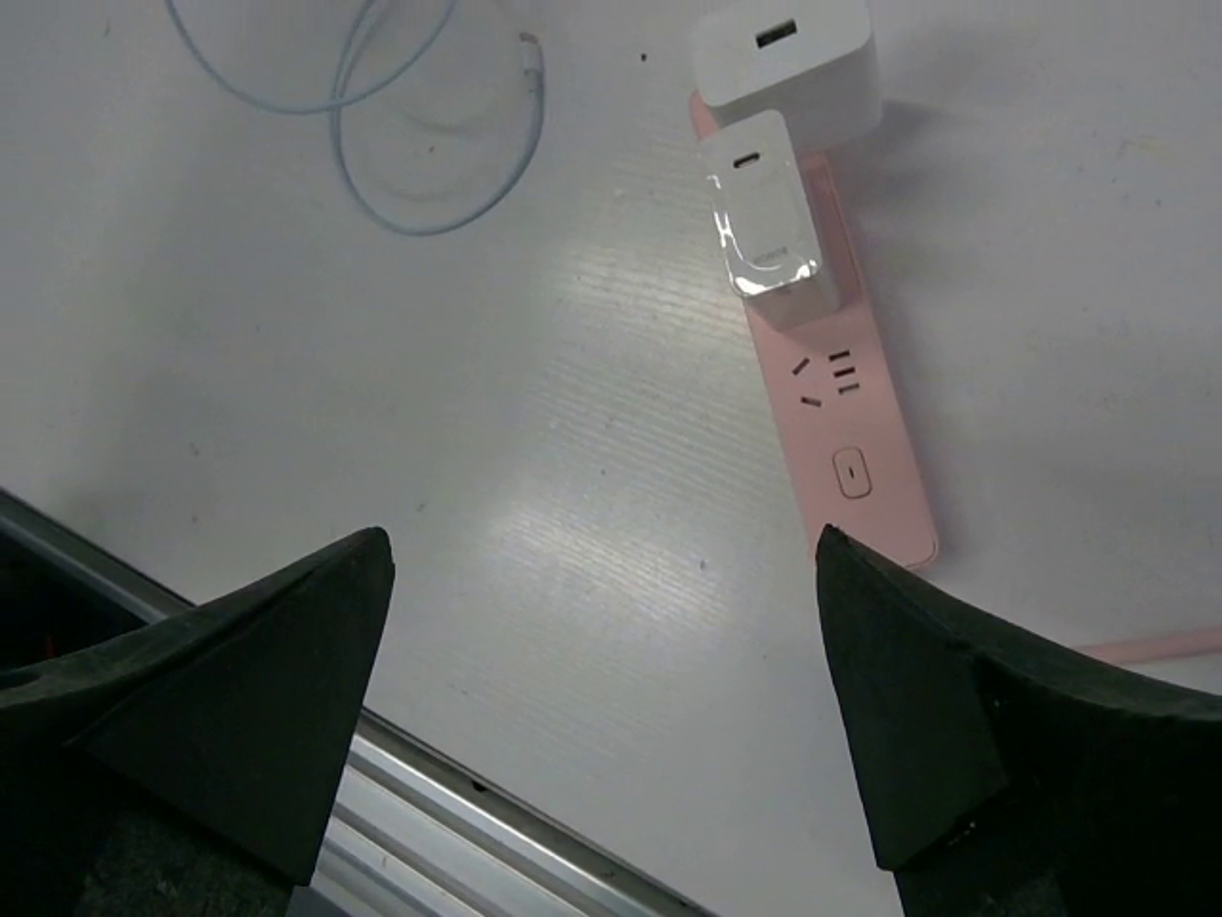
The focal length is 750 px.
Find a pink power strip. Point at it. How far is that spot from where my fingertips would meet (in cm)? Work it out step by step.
Where the fingertips would meet: pixel (599, 548), depth ≈ 14.9 cm
Pink power strip: pixel (846, 447), depth ≈ 27.1 cm
Ahead = object depth - fingertip depth = 27.1 - 14.9 = 12.2 cm
Right of the fingertips ≈ 8.5 cm
Down from the fingertips ≈ -2.1 cm
Distance = sqrt(ahead^2 + right^2 + down^2) = sqrt(12.2^2 + 8.5^2 + (-2.1)^2) = 15.0 cm
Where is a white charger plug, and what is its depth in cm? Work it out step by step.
Pixel: (799, 58)
Opposite edges: (697, 77), (877, 77)
Span in the image = 877 - 697 = 180 px
Physical span ≈ 5.7 cm
Distance from the camera = focal length * physical span / span in the image = 750 * 5.7 / 180 = 23.8 cm
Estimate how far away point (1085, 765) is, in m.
0.060
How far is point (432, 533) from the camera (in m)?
0.373
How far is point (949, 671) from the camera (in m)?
0.086
